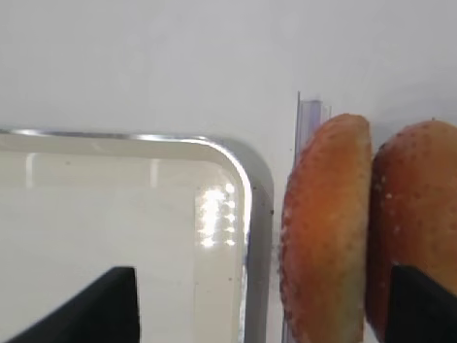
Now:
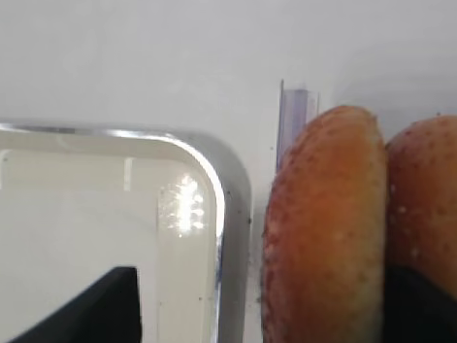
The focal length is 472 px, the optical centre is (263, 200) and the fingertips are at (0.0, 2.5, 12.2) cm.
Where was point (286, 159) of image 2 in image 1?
[298, 158]
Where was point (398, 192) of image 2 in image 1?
[386, 182]
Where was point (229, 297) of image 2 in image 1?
[255, 278]
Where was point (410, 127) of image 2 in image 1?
[402, 130]
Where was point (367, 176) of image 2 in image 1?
[356, 171]
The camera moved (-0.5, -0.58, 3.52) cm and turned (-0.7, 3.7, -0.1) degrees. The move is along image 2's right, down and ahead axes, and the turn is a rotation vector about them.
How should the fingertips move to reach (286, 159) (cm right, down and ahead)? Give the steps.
Same point in image 1: (298, 158)
Lens distortion: small
Without the rotation = (298, 158) rotated by (0.7, -3.7, 0.1) degrees = (268, 152)
Shift in x = 268 - 286 = -18 px
Pixels from centre = 268 - 263 = 5 px
Depth = (focal length * move right - pixels from centre * move ahead) / shift = (472 * (-0.5) - 5 * 3.52) / (-18) = (-236 - 17.6) / (-18) = -253.6 / (-18) = 14.1 cm
Right of the camera = (x - centre x) * depth / focal length = (286 - 263) * 14.1 / 472 = 0.7 cm
Down from the camera = (y - centre y) * depth / focal length = (159 - 200) * 14.1 / 472 = -1.2 cm
From the fingertips = (right, down, depth) - fingertips = (0.7, -1.2, 14.1) - (0.0, 2.5, 12.2) = (0.7, -3.7, 1.9) cm
Between the fingers? no
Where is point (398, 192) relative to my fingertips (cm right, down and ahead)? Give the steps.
Same point in image 1: (386, 182)
Lens distortion: small
Without the rotation = (386, 182) rotated by (0.7, -3.7, 0.1) degrees = (354, 177)
Shift in x = 354 - 398 = -44 px
Pixels from centre = 354 - 263 = 91 px
Depth = (focal length * move right - pixels from centre * move ahead) / shift = (472 * (-0.5) - 91 * 3.52) / (-44) = (-236 - 320.32) / (-44) = -556.32 / (-44) = 12.6 cm
Right of the camera = (x - centre x) * depth / focal length = (398 - 263) * 12.6 / 472 = 3.6 cm
Down from the camera = (y - centre y) * depth / focal length = (192 - 200) * 12.6 / 472 = -0.2 cm
From the fingertips = (right, down, depth) - fingertips = (3.6, -0.2, 12.6) - (0.0, 2.5, 12.2) = (3.6, -2.7, 0.4) cm
Between the fingers? no
